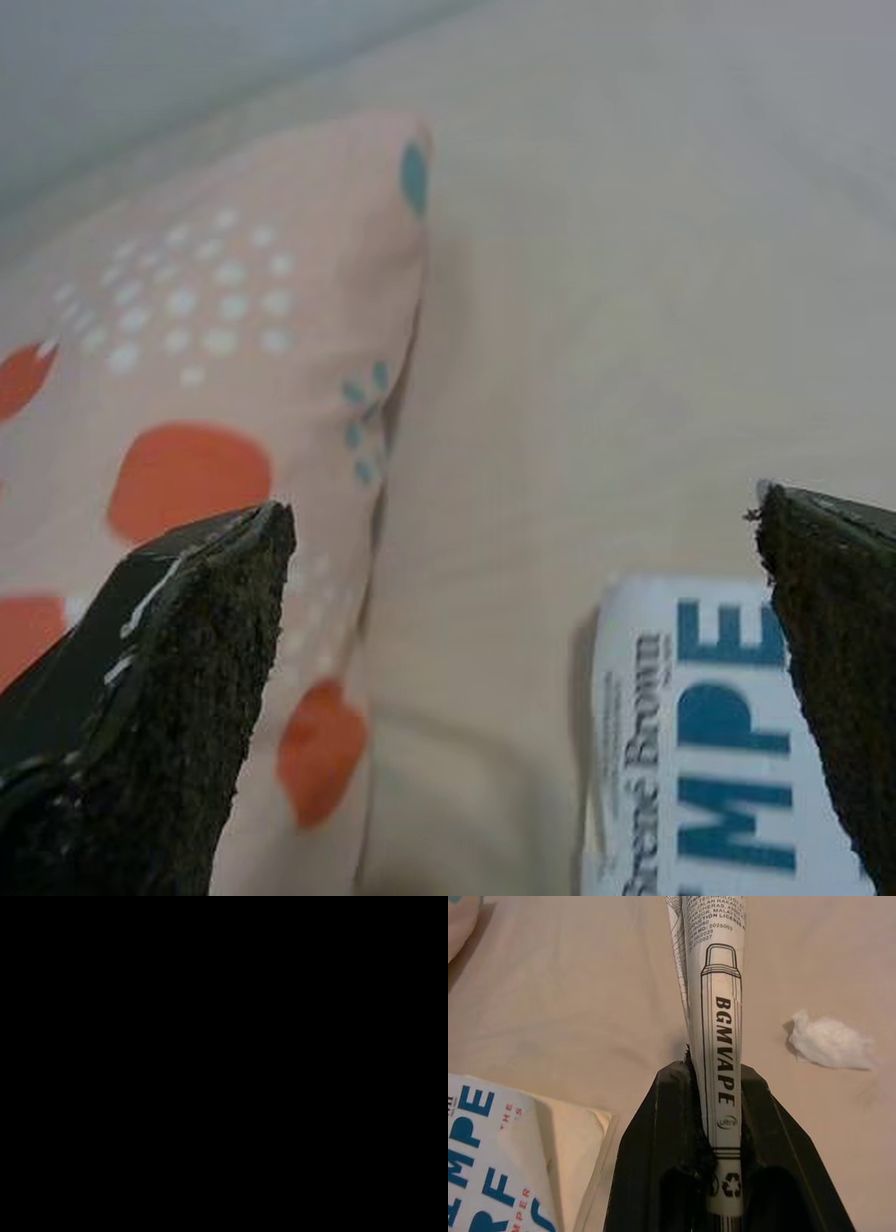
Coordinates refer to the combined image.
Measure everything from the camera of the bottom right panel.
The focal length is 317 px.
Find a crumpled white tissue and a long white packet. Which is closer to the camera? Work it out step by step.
Crumpled white tissue: pixel (831, 1042), depth ≈ 26.1 cm
Long white packet: pixel (719, 976), depth ≈ 7.1 cm
Comparison: 7.1 < 26.1
Closer to the camera: long white packet
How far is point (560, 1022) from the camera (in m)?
0.361
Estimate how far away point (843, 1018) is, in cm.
28.1
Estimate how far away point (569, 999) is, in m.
0.374
